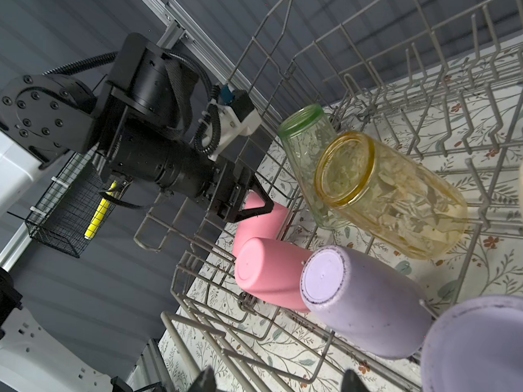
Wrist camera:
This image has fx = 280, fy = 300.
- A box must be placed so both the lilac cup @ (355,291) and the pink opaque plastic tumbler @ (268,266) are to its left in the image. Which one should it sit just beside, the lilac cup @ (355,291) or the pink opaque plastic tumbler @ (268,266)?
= the lilac cup
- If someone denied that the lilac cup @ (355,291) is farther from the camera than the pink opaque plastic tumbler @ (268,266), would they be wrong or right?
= right
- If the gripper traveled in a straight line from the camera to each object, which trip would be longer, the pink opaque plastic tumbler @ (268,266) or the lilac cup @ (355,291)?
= the pink opaque plastic tumbler
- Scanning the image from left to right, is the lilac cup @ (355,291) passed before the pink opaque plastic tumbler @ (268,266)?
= no
